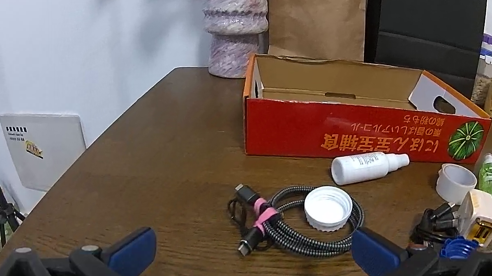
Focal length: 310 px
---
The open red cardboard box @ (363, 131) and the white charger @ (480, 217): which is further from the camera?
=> open red cardboard box
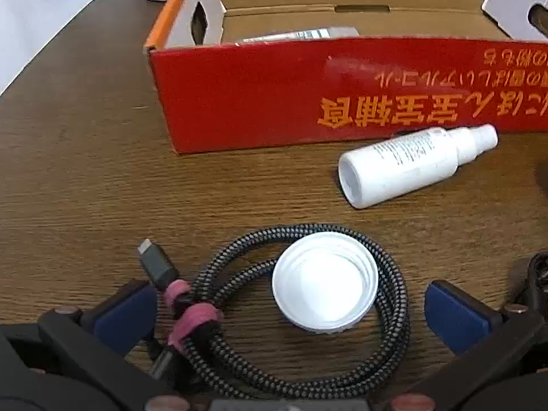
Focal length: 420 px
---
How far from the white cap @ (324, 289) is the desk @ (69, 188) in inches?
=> 7
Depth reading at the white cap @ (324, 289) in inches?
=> 6
